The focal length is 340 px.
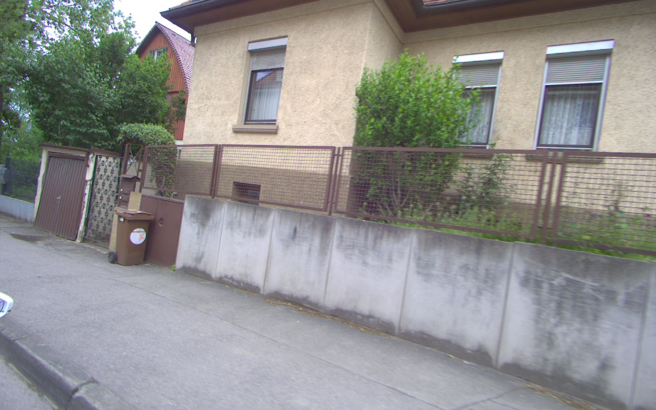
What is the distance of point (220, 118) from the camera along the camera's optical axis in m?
7.38

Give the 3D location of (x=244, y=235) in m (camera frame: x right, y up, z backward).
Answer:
(-1.26, -0.30, -5.01)

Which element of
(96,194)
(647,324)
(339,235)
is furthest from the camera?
(96,194)

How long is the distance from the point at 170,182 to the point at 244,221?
3.05m

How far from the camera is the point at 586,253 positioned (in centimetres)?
310

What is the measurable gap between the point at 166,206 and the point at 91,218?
301cm

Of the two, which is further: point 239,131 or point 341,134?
point 239,131

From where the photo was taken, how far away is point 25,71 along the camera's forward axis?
8.04 m

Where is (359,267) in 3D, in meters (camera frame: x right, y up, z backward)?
(0.37, -0.61, -4.04)

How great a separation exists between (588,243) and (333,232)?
2.65 meters

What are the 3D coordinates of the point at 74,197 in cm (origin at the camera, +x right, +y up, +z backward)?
(-601, 39, -794)

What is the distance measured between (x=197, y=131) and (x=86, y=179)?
2.72 meters

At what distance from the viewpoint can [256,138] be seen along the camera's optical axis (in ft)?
22.3

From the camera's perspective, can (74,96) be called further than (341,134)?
Yes

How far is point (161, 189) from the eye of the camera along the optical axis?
22.7 ft

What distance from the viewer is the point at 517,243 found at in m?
3.38

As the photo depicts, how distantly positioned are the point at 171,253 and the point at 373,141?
3904 millimetres

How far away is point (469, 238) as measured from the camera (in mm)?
3743

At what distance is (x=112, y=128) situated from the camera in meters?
10.0

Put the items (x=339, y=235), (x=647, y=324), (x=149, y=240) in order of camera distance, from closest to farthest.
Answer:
1. (x=647, y=324)
2. (x=339, y=235)
3. (x=149, y=240)

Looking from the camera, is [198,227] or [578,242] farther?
[198,227]

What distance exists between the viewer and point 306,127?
6.19 meters

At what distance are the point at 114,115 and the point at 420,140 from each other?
985cm
